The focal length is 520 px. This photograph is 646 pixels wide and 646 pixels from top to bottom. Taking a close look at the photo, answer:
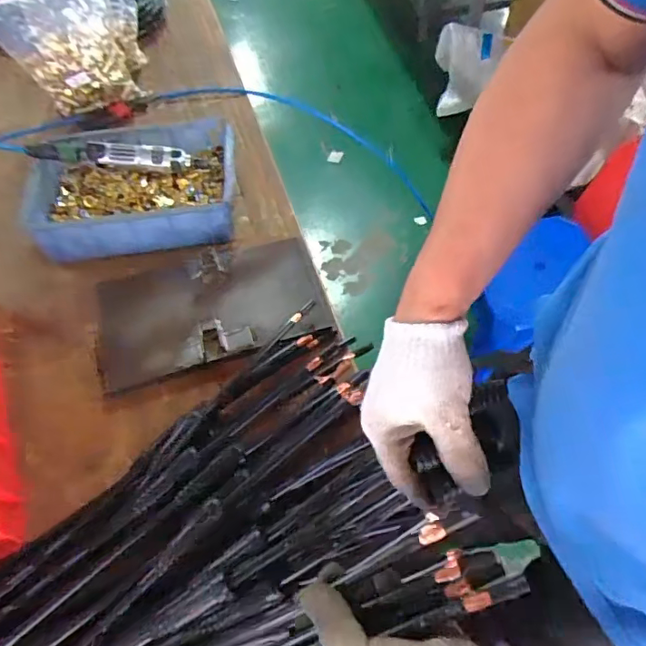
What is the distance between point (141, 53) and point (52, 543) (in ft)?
3.144

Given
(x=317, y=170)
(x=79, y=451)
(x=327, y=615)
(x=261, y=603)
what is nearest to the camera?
(x=327, y=615)

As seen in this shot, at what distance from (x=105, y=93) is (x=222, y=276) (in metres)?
0.469

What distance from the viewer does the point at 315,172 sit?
202.3cm

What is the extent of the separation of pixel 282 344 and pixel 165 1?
927 millimetres

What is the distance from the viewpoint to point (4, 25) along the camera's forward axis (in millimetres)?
826

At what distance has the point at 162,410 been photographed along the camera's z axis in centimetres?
62.8

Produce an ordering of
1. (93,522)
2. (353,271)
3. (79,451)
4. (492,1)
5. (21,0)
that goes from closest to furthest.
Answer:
(93,522) < (79,451) < (21,0) < (353,271) < (492,1)

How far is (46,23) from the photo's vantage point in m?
0.833

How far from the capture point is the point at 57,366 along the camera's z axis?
0.685m

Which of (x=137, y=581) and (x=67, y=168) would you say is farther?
(x=67, y=168)

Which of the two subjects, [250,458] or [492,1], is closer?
[250,458]

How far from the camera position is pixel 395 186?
78.88 inches

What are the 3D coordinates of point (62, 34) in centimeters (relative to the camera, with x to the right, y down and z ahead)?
(-42.9, -47.4, 85.5)

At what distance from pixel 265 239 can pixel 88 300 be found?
273 mm

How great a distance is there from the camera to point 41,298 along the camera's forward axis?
0.748 meters

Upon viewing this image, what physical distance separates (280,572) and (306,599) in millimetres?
73

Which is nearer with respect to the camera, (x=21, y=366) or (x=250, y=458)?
(x=250, y=458)

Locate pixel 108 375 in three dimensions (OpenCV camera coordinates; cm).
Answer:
(-27.2, 6.6, 65.9)

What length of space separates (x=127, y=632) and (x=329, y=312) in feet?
1.353

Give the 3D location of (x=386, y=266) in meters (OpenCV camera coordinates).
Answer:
(0.219, -0.197, 1.800)

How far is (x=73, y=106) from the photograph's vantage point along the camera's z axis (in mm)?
946

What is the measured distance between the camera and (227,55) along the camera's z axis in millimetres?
1205
